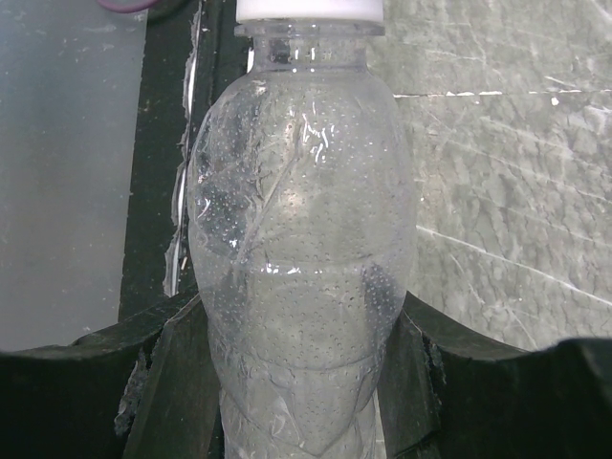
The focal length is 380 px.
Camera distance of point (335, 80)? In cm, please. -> I'd say 7.3 cm.
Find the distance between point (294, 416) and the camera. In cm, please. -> Roughly 8.4 cm.
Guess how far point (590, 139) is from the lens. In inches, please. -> It's 11.8 in away.
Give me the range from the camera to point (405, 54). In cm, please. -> Its depth is about 33.3 cm.
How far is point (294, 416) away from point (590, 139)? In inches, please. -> Roughly 13.2 in.
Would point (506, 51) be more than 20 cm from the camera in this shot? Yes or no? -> yes
